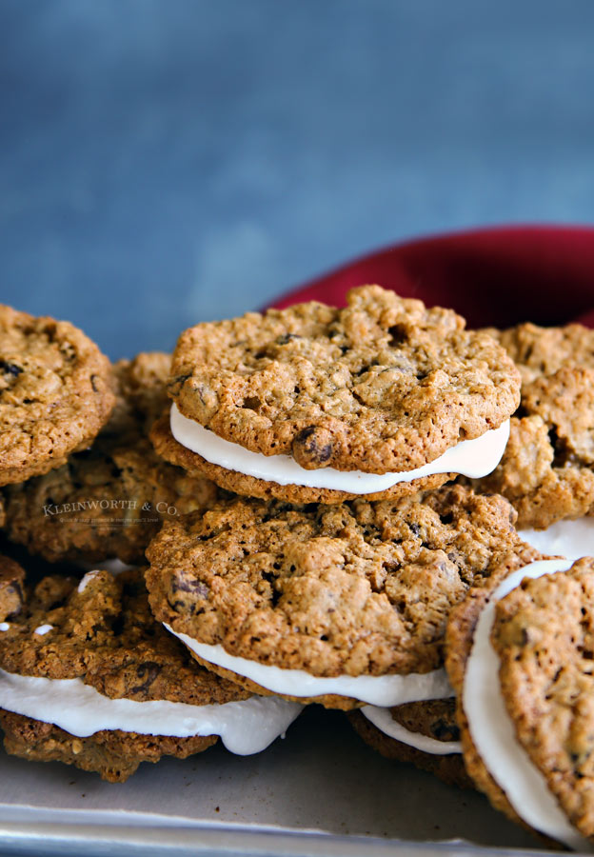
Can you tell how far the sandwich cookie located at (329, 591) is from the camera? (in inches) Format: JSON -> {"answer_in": 9.4}
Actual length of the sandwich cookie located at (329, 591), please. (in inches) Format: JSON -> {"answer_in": 2.9}
